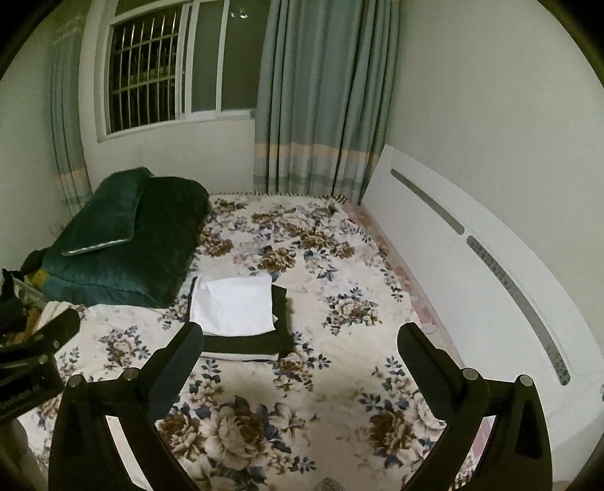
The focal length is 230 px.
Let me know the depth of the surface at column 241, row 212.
1.237 m.
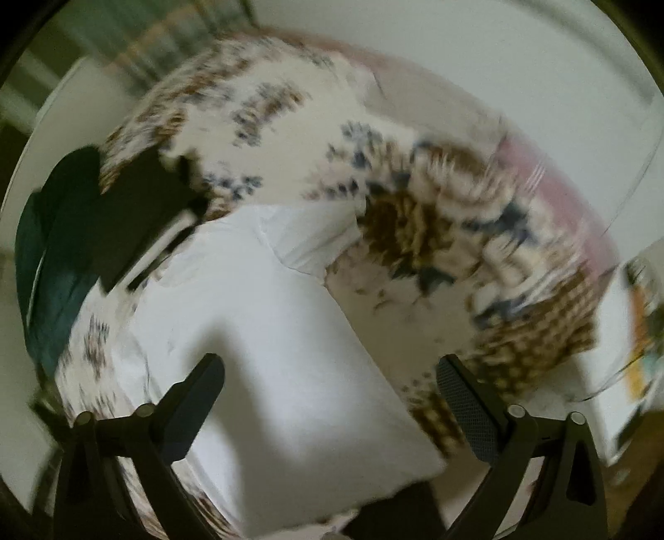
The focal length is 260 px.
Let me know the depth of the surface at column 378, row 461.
0.293 m.
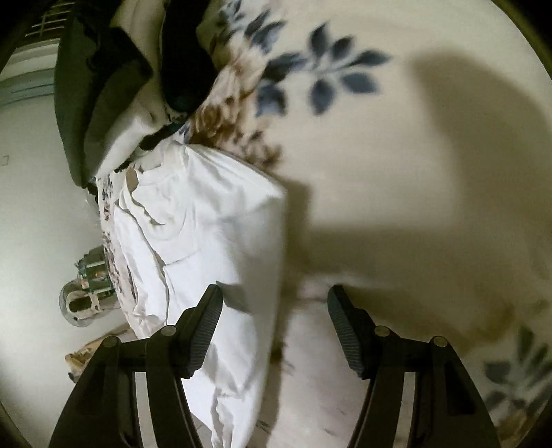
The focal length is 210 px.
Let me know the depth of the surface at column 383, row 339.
0.067 m.
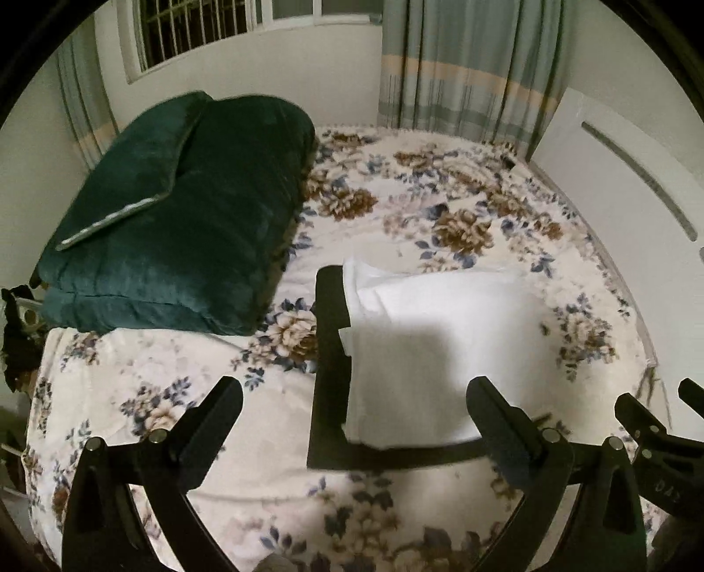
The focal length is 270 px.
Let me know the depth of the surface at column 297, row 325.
0.442 m.
